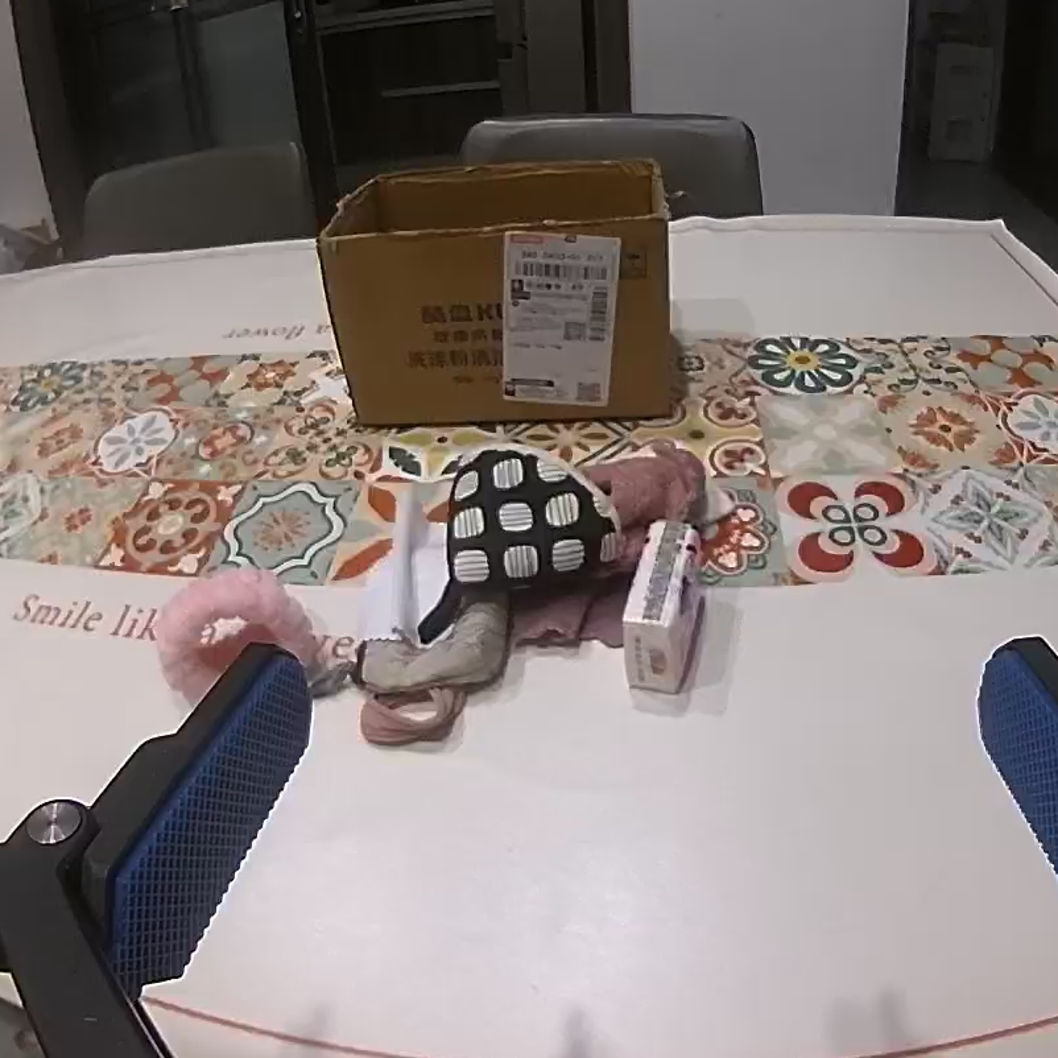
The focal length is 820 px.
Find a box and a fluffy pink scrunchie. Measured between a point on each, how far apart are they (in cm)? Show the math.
Box: pixel (445, 269), depth ≈ 51.2 cm
Fluffy pink scrunchie: pixel (195, 644), depth ≈ 34.5 cm
Gap in the image plane ≈ 22.6 cm
Depth gap = 51.2 − 34.5 = 16.7 cm
Straight-line distance = √(gap in the image plane² + depth gap²) = √(22.6² + 16.7²) = 28.1 cm
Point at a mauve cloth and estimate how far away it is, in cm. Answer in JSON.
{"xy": [657, 484], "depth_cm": 46.0}
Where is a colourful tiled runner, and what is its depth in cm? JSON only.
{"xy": [847, 454], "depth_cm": 54.5}
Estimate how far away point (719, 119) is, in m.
0.94
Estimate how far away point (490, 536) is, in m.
0.40
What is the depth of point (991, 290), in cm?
76.1
